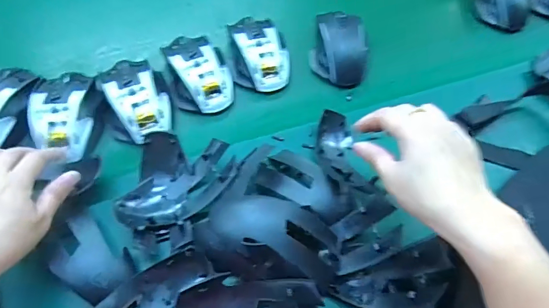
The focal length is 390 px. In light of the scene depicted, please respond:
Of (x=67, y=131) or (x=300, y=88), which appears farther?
(x=300, y=88)

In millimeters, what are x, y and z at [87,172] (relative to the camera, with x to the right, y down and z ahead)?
(-190, 19, 393)

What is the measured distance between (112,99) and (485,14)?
51.4 centimetres

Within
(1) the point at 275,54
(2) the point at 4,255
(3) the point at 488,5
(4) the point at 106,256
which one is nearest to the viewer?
(2) the point at 4,255

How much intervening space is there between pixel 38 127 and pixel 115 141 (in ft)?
0.244

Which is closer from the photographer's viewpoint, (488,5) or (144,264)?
(144,264)

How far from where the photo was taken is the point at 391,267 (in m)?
0.339

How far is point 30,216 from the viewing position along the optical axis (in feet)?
1.030

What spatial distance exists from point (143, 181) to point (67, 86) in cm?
14.7

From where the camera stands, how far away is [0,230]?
288 mm

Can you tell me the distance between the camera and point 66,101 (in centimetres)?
41.4

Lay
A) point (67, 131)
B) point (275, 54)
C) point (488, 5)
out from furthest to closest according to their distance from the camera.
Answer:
1. point (488, 5)
2. point (275, 54)
3. point (67, 131)

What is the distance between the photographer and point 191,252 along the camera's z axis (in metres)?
0.344

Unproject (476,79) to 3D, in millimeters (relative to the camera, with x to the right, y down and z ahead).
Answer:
(260, -96, 499)

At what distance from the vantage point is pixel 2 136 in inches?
16.07

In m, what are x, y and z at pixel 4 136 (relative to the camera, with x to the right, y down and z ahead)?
(-0.285, -0.019, 0.410)

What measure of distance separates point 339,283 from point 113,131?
29.2cm

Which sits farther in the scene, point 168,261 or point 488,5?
point 488,5

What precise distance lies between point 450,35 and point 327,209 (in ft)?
1.185

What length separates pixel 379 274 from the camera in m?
0.341

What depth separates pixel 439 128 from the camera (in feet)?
0.988

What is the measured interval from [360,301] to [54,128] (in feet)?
1.151

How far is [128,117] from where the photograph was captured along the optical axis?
416 millimetres
